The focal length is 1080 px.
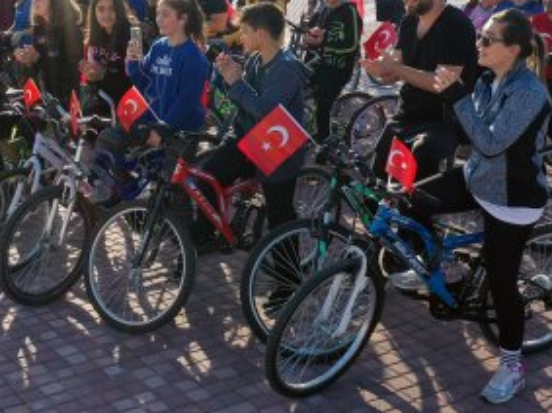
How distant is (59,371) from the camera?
5786 mm

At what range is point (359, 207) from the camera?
569 cm

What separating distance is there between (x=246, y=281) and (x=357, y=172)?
817 mm

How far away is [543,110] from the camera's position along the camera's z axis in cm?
503

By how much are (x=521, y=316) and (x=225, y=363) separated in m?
1.59

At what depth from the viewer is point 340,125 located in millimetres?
10299

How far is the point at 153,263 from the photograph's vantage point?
6.20m

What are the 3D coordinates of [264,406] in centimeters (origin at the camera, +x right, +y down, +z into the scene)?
(-6, 101, 547)

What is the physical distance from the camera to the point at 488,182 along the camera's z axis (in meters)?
5.21

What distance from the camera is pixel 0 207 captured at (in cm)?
700

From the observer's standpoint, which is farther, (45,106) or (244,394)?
(45,106)

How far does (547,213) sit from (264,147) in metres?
2.94

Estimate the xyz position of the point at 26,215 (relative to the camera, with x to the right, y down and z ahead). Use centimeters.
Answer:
(-150, 5, 638)

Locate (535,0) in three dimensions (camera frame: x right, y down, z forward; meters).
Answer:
(2.19, -1.75, 9.26)

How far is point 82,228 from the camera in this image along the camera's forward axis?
22.3 ft

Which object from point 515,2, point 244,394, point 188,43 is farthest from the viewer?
point 515,2

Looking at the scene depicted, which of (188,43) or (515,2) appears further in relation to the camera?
(515,2)

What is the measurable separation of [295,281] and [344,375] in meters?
0.60

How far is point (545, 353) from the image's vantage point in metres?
6.16

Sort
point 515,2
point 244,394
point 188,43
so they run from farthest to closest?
point 515,2 → point 188,43 → point 244,394

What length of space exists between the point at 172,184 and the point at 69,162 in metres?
0.83

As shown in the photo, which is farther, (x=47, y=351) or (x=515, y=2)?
(x=515, y=2)

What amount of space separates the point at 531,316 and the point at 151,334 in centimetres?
213
